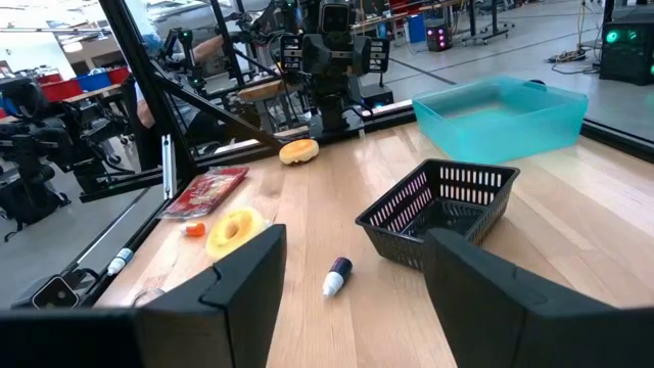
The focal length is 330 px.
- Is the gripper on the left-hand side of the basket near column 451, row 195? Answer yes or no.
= yes
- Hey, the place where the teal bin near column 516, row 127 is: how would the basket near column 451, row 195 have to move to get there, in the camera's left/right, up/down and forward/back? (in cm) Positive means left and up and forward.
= -9.6, +9.0, +2.1
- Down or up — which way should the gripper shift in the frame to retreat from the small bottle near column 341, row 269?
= up
